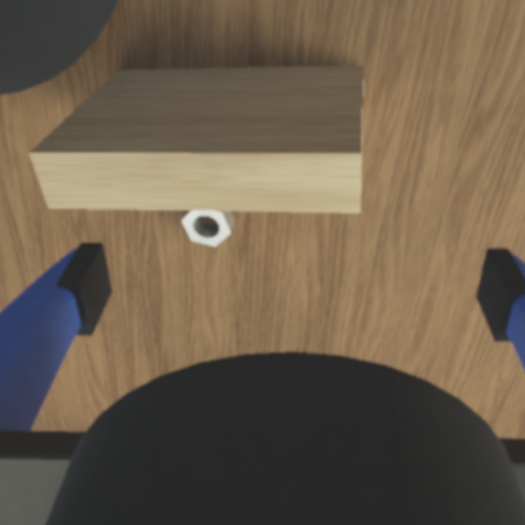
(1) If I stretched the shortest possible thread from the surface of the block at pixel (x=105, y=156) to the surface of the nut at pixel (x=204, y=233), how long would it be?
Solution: Approximately 5.1 cm
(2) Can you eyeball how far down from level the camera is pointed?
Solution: Approximately 50 deg
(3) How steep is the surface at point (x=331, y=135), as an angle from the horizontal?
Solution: Approximately 90 deg
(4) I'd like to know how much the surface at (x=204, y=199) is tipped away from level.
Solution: Approximately 0 deg
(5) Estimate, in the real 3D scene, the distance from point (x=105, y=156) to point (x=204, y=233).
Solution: Approximately 13.0 cm
